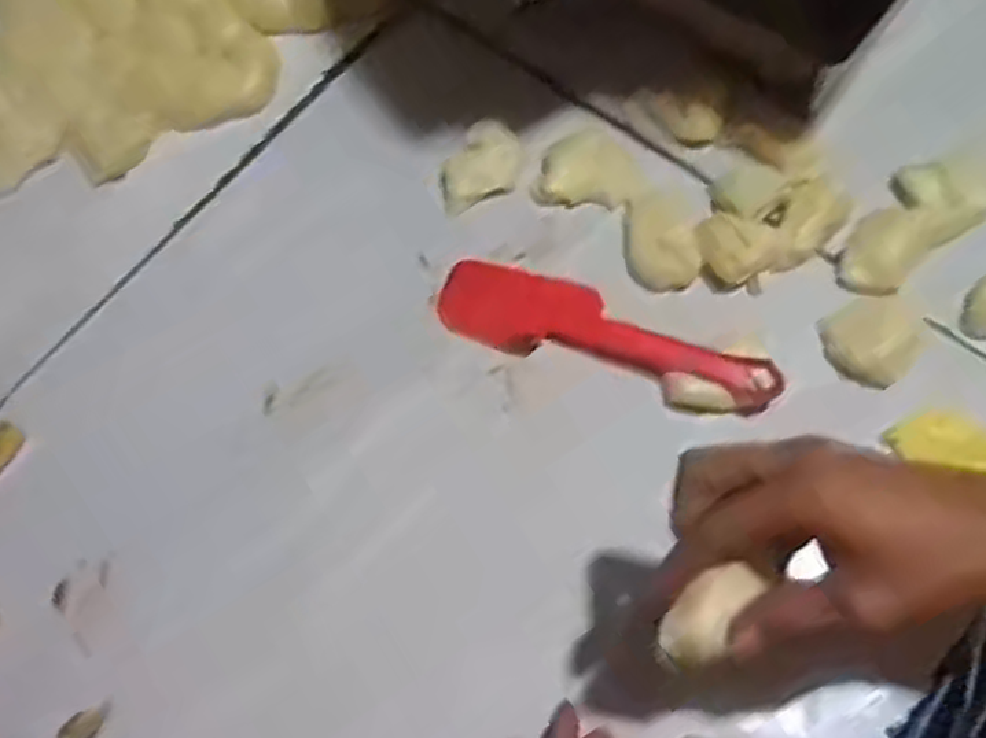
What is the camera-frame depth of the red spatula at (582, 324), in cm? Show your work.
Edge pixels: (438, 291), (784, 379)
Actual size parallel to the image plane ≈ 20.1 cm
Size in the image = √((784 − 438)² + (379 − 291)²) = 357 px
Focal length ≈ 990 px
Distance from the camera = focal length × actual size ÷ size in the image = 990 × 20.1 ÷ 357 = 55.7 cm
